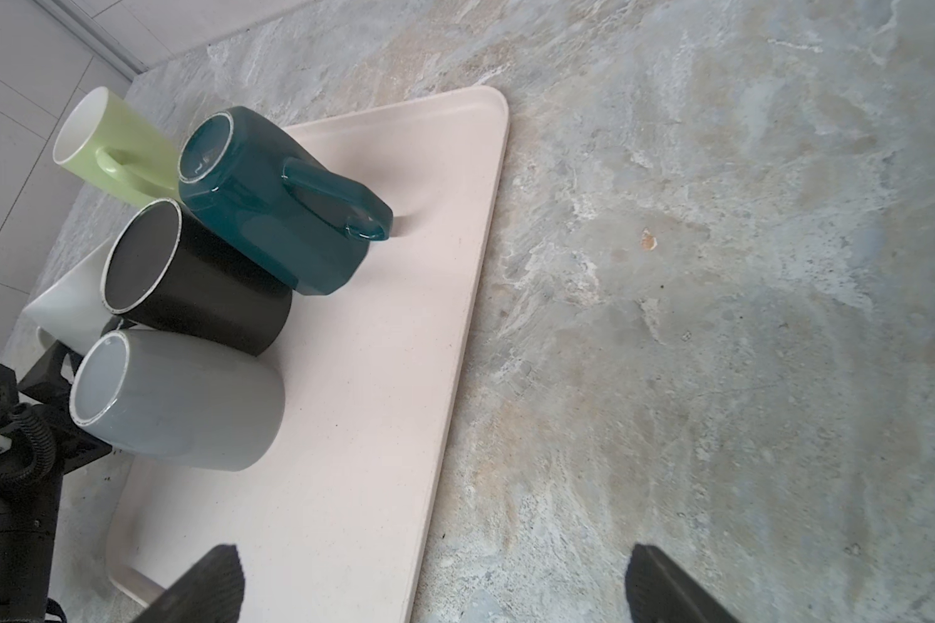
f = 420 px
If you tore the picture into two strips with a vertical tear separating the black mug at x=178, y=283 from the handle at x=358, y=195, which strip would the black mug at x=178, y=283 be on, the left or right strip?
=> Left.
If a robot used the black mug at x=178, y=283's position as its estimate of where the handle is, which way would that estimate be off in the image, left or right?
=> Left.
